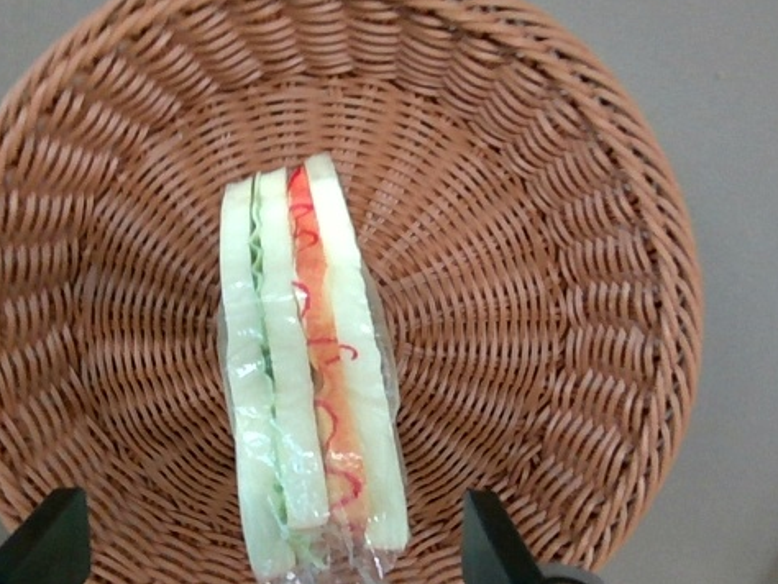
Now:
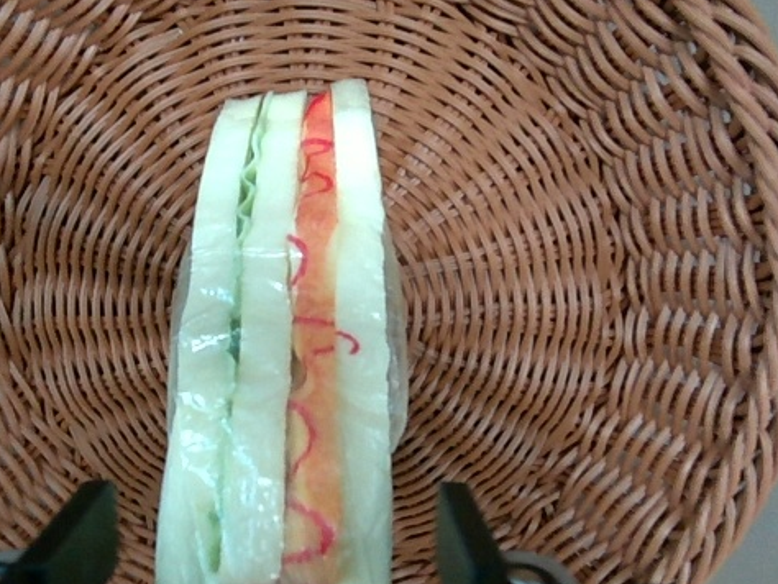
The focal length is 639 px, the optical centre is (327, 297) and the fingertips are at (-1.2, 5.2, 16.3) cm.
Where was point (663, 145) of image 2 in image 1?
[563, 160]
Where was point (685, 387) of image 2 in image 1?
[616, 343]
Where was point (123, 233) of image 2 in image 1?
[161, 298]
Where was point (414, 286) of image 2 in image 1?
[395, 300]
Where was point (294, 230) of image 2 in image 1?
[296, 277]
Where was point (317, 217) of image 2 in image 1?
[311, 264]
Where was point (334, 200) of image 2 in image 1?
[321, 250]
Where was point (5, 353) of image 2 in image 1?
[81, 409]
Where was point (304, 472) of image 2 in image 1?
[333, 445]
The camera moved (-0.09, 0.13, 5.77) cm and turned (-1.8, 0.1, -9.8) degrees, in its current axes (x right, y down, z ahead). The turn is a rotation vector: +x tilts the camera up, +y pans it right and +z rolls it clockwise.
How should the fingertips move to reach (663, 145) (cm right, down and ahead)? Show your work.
In image 1: (563, 160)
Lens distortion: small
Without the rotation = (563, 160) rotated by (1.8, -0.1, 9.8) degrees = (585, 182)
Parallax in x = 585 - 663 = -78 px
Pixels from centre = 585 - 327 = 258 px
Depth = (focal length * move right - pixels from centre * move ahead) / parallax = (639 * (-0.09) - 258 * 5.77) / (-78) = (-57.51 - 1488.66) / (-78) = -1546.17 / (-78) = 19.8 cm
Right of the camera ~ 10.5 cm
Down from the camera ~ -4.8 cm
Offset = (right, down, depth) - fingertips = (10.5, -4.8, 19.8) - (-1.2, 5.2, 16.3) = (11.7, -10.0, 3.5) cm
Between the fingers? no
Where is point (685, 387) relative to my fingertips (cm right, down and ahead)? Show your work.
In image 1: (616, 343)
Lens distortion: small
Without the rotation = (616, 343) rotated by (1.8, -0.1, 9.8) degrees = (604, 371)
Parallax in x = 604 - 685 = -81 px
Pixels from centre = 604 - 327 = 277 px
Depth = (focal length * move right - pixels from centre * move ahead) / parallax = (639 * (-0.09) - 277 * 5.77) / (-81) = (-57.51 - 1598.29) / (-81) = -1655.8 / (-81) = 20.4 cm
Right of the camera = (x - centre x) * depth / focal length = (685 - 327) * 20.4 / 639 = 11.4 cm
Down from the camera = (y - centre y) * depth / focal length = (387 - 297) * 20.4 / 639 = 2.9 cm
Offset = (right, down, depth) - fingertips = (11.4, 2.9, 20.4) - (-1.2, 5.2, 16.3) = (12.6, -2.3, 4.1) cm
Between the fingers? no
